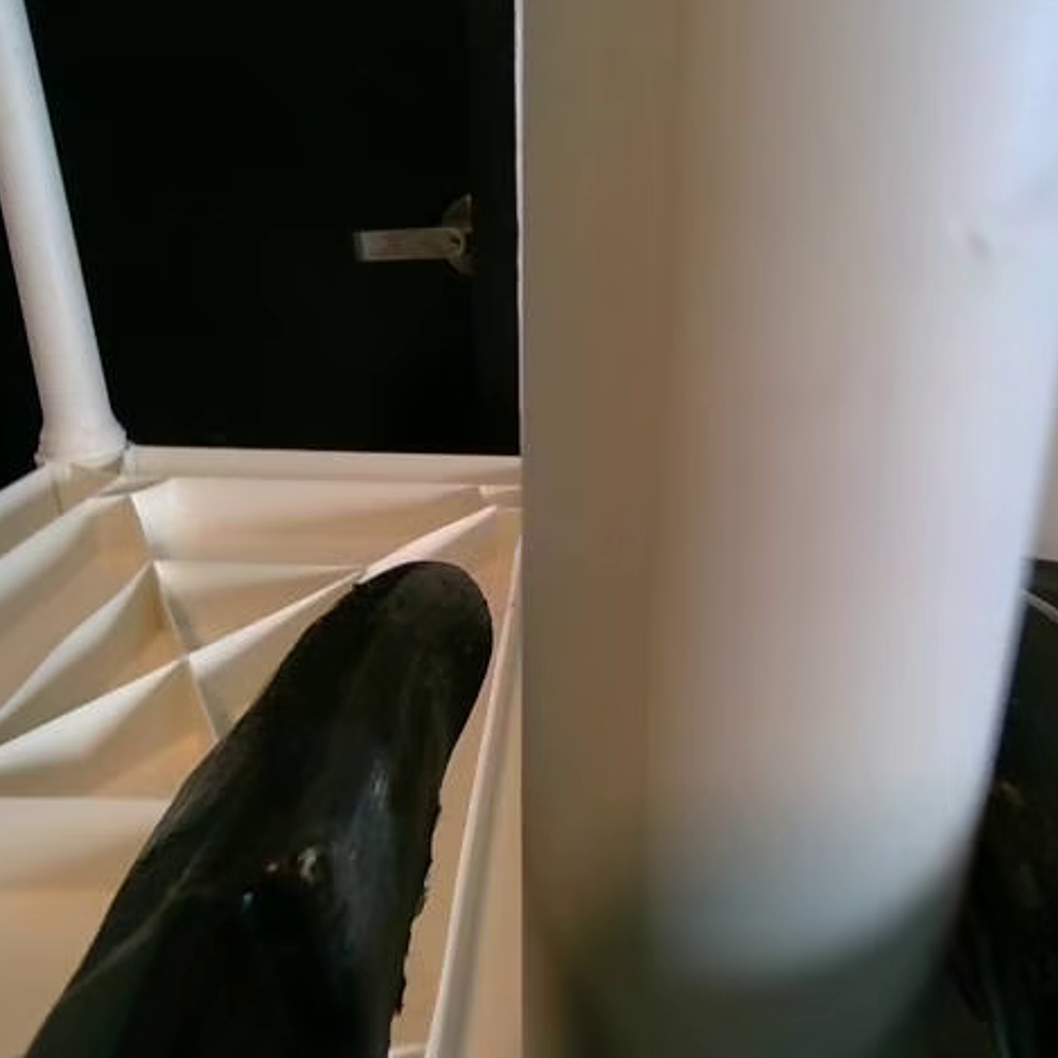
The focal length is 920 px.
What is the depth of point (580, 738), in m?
0.067
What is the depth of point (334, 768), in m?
0.063
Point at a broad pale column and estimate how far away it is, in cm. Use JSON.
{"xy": [763, 483], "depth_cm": 5.5}
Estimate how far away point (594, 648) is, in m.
0.064
